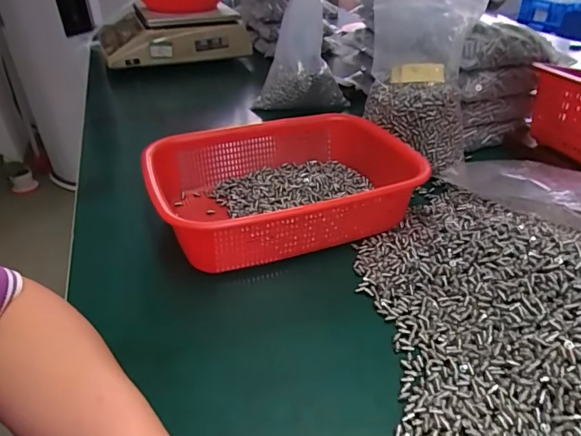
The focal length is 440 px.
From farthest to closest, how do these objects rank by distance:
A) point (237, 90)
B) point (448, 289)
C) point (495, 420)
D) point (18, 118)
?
point (18, 118)
point (237, 90)
point (448, 289)
point (495, 420)

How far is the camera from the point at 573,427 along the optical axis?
276 mm

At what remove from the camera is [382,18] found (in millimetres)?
663

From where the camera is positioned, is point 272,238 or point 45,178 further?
point 45,178

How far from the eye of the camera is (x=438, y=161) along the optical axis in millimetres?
566

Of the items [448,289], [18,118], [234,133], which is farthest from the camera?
[18,118]

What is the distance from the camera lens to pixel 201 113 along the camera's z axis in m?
0.919

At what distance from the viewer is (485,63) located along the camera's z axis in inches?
23.68

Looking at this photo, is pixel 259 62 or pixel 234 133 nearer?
pixel 234 133

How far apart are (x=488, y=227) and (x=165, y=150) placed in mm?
363

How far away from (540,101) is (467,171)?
18.9 centimetres

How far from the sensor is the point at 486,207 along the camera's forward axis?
51.1cm

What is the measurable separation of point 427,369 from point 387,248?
144 mm

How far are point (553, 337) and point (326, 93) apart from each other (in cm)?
57.5

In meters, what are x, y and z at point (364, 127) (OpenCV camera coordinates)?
(0.094, -0.114, 0.559)

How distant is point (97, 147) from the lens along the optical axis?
1.096 metres

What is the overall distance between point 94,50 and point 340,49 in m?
0.620

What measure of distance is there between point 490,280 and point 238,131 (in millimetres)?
336

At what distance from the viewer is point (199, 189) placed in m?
0.542

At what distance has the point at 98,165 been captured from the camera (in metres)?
1.117

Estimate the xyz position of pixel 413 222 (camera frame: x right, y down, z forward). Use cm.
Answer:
(13.6, 0.5, 48.5)

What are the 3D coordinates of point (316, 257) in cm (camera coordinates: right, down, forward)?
(2.7, 4.1, 45.6)

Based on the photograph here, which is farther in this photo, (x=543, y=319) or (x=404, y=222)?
(x=404, y=222)
